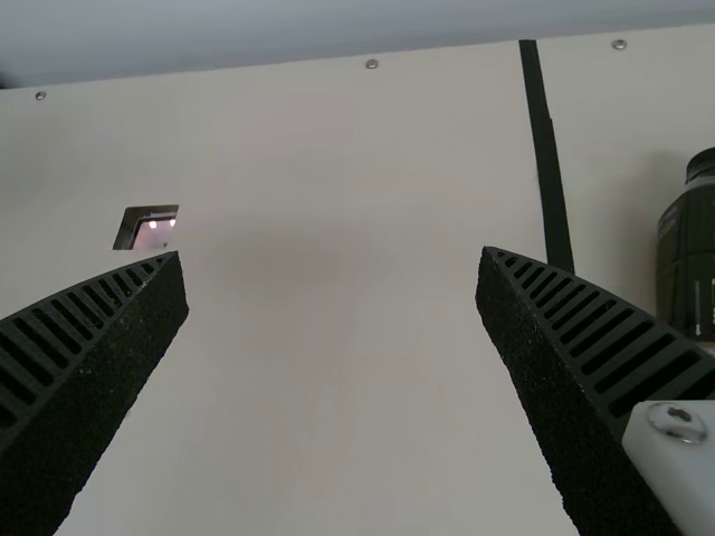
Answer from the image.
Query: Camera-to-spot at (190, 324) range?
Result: Depth: 387 millimeters.
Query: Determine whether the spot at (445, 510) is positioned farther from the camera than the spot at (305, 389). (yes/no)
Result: No.
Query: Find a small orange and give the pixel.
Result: This photo doesn't show any small orange.
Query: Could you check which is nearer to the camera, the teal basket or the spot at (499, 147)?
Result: I can't spot any teal basket.
